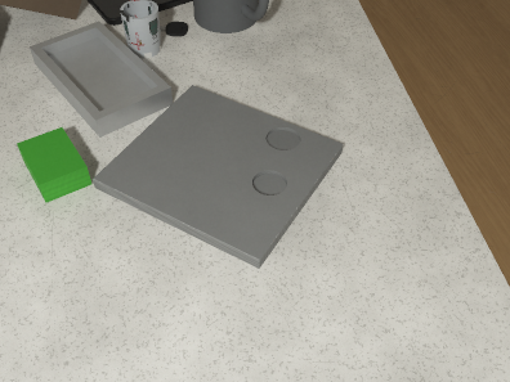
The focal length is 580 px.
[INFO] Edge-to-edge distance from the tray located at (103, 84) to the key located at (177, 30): 4 cm
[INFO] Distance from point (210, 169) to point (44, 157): 13 cm
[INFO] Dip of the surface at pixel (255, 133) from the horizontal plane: 0 deg
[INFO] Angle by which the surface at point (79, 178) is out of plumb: 1 deg
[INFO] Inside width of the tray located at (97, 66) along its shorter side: 6 cm
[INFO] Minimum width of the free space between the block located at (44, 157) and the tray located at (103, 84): 3 cm
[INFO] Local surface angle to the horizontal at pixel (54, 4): 90 deg
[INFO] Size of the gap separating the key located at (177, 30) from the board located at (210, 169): 10 cm
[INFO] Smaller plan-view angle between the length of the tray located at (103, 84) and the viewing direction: 40 deg
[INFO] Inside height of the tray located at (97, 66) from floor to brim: 1 cm
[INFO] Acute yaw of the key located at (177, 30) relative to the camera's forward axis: 87 deg
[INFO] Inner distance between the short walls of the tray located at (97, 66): 12 cm
